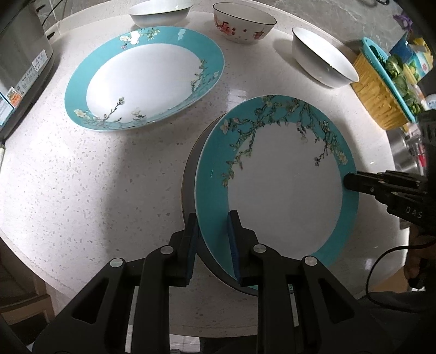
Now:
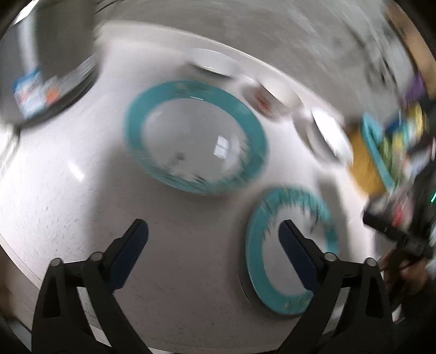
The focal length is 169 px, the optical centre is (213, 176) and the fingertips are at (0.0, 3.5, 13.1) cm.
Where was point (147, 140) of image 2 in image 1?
[88, 102]
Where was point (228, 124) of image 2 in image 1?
[174, 55]
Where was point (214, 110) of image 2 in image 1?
[158, 48]
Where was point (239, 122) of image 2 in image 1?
[190, 49]
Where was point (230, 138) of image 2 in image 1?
[178, 68]
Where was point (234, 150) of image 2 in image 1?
[183, 78]
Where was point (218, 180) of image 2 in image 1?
[159, 113]
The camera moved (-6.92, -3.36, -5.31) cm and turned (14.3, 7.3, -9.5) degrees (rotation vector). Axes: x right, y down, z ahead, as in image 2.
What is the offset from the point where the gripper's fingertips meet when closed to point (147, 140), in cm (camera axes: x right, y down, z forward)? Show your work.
In image 1: (88, 102)
Lens distortion: too large to triangulate
Estimated depth ≈ 21.7 cm
Right of the camera ≈ -9.2 cm
Down from the camera ≈ -4.9 cm
From the fingertips = (right, down, depth) - fingertips = (-9.2, -4.9, 21.7) - (0.0, 3.5, 13.1) = (-9.2, -8.4, 8.6) cm
Between the fingers? no
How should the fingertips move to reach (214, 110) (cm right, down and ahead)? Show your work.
In image 1: (158, 48)
Lens distortion: too large to triangulate
Estimated depth ≈ 28.6 cm
Right of the camera ≈ 0.2 cm
Down from the camera ≈ -11.9 cm
From the fingertips = (right, down, depth) - fingertips = (0.2, -11.9, 28.6) - (0.0, 3.5, 13.1) = (0.2, -15.4, 15.5) cm
Between the fingers? no
